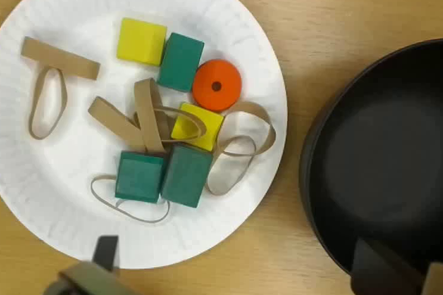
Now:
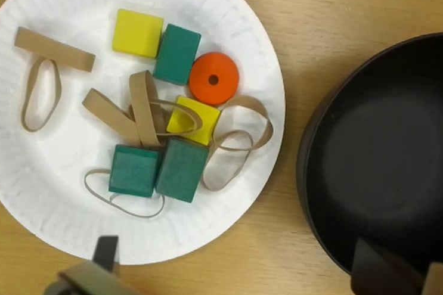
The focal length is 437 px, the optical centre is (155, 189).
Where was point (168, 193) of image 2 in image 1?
[173, 199]
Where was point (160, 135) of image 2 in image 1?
[164, 141]
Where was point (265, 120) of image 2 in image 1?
[267, 125]
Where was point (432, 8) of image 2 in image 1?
[432, 13]
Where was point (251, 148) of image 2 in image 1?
[254, 153]
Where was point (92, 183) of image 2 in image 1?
[98, 189]
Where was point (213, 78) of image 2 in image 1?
[216, 85]
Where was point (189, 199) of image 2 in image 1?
[194, 204]
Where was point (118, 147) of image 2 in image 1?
[123, 153]
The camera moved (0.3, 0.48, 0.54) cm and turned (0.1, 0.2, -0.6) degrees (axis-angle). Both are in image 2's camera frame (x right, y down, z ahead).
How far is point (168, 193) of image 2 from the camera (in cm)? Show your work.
In image 1: (173, 199)
Lens distortion: small
With the camera's turn undone = (173, 199) rotated by (-0.1, -0.2, 0.6) degrees = (171, 200)
Shift in y = 200 − 193 = 7 px, too small to triangulate
Estimated depth ≈ 30.9 cm
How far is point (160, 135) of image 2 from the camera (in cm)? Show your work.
In image 1: (164, 141)
Lens distortion: small
With the camera's turn undone = (164, 141) rotated by (-0.1, -0.2, 0.6) degrees = (163, 142)
Shift in y = 142 − 135 = 7 px, too small to triangulate
Estimated depth ≈ 31.8 cm
